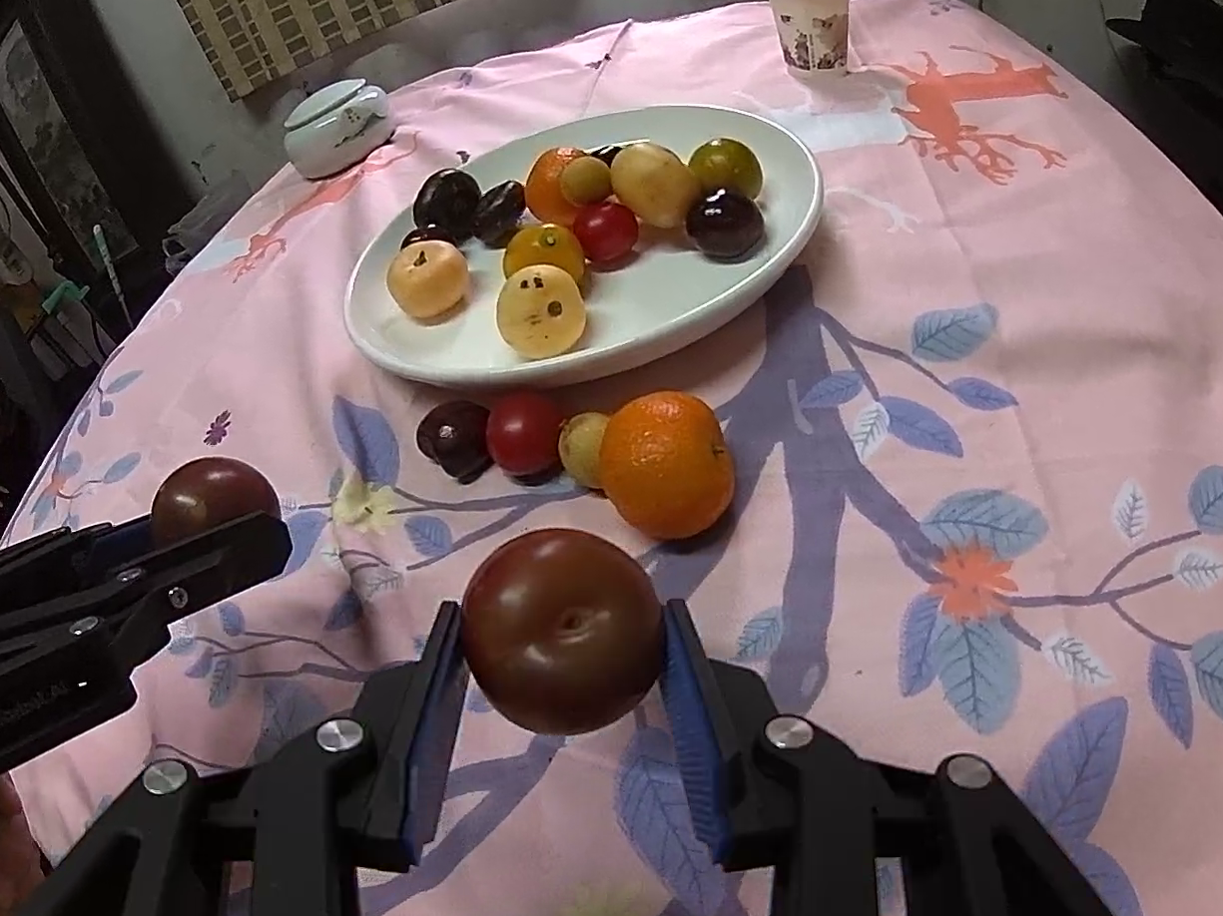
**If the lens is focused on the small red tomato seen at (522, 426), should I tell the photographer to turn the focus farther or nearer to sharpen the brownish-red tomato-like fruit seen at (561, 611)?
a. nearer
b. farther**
a. nearer

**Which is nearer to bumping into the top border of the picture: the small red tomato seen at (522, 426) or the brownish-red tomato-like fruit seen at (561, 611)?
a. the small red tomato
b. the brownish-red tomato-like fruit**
a. the small red tomato

